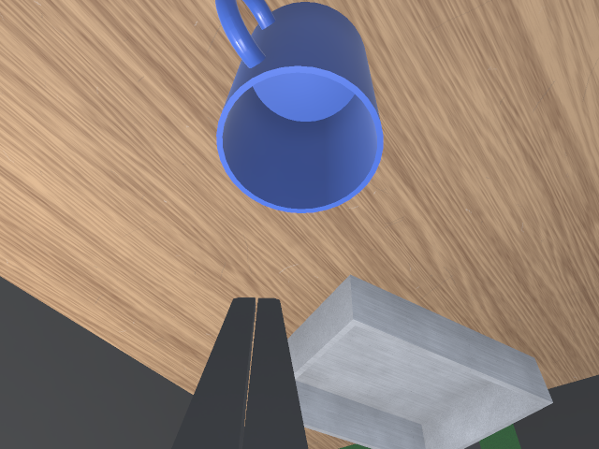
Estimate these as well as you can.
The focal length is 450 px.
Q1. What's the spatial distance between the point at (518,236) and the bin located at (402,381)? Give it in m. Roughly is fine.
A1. roughly 0.24m

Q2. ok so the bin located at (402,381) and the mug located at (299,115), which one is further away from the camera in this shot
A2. the bin

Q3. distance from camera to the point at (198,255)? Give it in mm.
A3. roughly 429mm

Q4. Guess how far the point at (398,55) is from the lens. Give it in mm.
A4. roughly 302mm

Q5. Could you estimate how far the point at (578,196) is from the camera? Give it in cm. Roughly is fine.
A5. roughly 37cm

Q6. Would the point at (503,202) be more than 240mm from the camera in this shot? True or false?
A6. true

